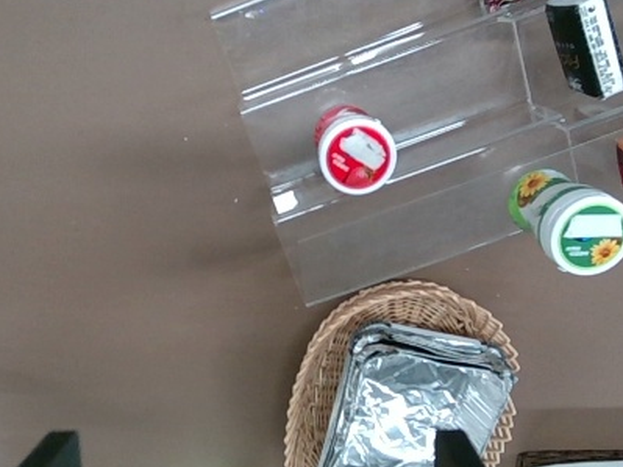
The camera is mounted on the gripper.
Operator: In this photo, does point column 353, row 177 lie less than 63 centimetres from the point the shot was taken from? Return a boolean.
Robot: true
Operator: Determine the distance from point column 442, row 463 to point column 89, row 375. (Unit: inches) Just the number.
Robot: 23.3
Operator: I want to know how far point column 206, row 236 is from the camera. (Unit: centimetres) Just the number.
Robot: 61.3
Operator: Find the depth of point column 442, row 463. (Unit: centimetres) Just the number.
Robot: 13.0
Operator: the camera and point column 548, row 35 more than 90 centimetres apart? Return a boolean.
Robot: false
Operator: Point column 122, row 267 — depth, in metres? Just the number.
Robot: 0.617
